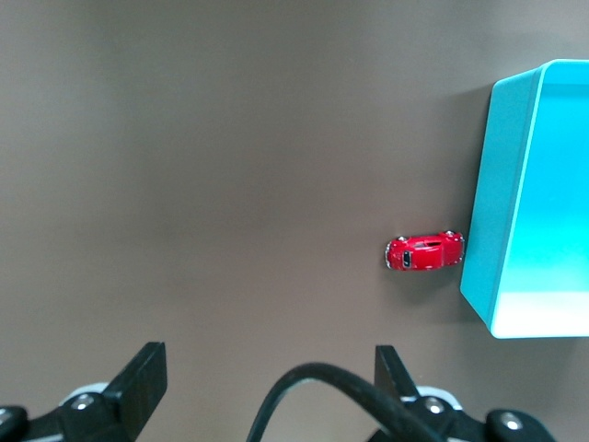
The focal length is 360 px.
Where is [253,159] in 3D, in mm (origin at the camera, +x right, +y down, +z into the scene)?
(-48, -69, 393)

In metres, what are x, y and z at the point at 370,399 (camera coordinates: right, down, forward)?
(0.019, 0.045, 0.089)

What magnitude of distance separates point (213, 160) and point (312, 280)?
184 mm

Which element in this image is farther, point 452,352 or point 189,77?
point 452,352

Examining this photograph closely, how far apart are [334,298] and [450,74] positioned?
0.289 metres

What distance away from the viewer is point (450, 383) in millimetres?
489

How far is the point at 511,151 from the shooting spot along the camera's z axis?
0.338 m

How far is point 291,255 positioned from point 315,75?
20.3 centimetres

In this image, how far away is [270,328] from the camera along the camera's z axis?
455 millimetres

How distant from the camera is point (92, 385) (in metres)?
0.459

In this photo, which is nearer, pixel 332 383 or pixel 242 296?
pixel 332 383

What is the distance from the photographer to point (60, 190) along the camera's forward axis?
1.284ft

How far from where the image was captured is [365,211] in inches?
16.47

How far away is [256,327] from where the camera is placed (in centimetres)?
45.3

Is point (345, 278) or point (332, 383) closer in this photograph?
point (332, 383)

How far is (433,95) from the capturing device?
0.384m

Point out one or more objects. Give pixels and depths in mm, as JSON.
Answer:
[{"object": "tiny glossy red beetle toy", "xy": [423, 253], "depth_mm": 385}, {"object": "turquoise-blue open-top box", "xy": [502, 207], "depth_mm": 351}]

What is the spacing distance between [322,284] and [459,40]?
311 millimetres
